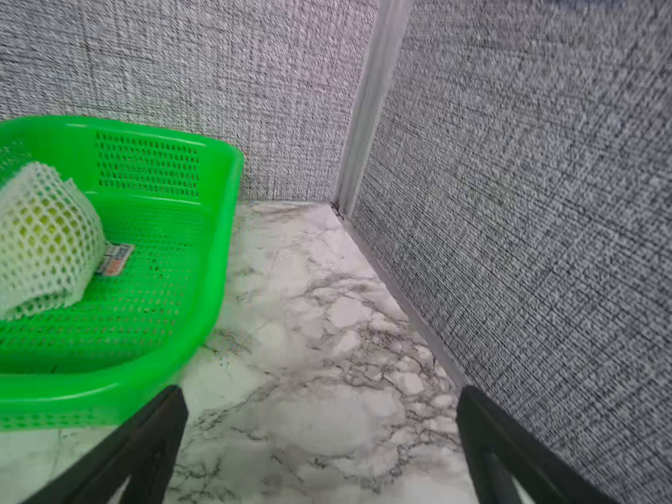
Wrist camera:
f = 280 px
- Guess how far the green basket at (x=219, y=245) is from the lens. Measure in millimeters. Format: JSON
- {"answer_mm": 225}
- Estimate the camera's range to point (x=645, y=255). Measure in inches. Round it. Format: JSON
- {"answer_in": 9}
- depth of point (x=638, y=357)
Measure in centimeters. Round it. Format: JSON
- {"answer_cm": 23}
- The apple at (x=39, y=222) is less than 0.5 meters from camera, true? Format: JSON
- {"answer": true}
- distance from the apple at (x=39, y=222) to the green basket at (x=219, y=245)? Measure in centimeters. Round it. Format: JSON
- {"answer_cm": 16}
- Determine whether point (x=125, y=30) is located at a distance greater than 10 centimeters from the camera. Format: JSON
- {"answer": true}
